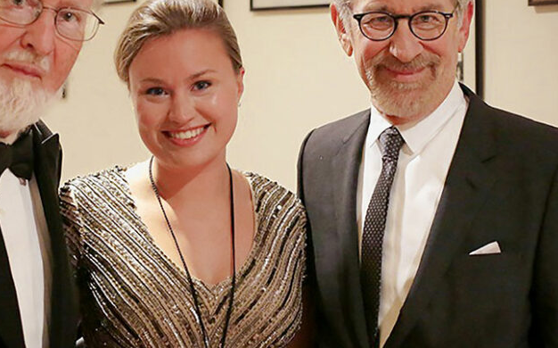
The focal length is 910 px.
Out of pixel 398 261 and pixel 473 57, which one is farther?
pixel 473 57

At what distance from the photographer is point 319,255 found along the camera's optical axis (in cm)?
200

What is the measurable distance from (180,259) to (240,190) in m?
0.24

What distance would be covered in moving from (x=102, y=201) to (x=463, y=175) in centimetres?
77

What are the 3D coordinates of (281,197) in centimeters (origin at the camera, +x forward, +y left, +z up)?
(210, 0, -5)

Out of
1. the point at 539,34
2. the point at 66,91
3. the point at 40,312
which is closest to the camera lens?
the point at 40,312

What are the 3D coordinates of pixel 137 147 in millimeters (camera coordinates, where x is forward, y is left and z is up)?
(4302, 672, 125)

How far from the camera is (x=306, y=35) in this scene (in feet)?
11.5

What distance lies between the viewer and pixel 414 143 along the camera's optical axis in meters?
1.93

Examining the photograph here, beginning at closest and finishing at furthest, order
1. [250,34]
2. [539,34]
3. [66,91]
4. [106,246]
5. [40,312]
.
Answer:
1. [40,312]
2. [106,246]
3. [539,34]
4. [250,34]
5. [66,91]

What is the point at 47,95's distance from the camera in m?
1.62

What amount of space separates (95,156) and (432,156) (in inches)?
114

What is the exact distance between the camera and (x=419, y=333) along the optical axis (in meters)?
1.81

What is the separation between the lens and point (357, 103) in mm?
3326

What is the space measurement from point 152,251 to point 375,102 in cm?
57

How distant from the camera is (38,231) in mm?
1670

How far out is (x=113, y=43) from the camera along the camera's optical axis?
441 cm

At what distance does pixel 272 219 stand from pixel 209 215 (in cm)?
14

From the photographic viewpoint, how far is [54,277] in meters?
1.65

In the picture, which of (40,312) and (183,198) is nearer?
(40,312)

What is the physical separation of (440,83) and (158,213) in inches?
26.1

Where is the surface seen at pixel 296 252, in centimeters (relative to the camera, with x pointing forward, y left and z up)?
(204, -4, -17)

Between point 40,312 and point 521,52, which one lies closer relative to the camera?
point 40,312
